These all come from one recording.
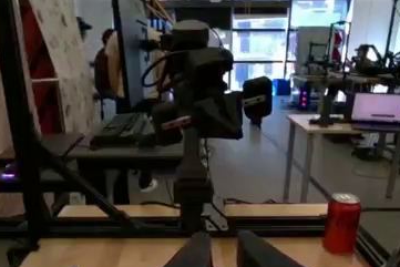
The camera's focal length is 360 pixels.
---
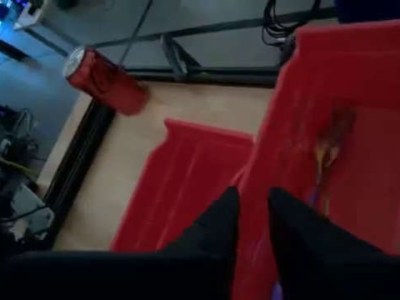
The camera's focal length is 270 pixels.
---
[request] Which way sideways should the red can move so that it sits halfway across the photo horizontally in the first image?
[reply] Left.
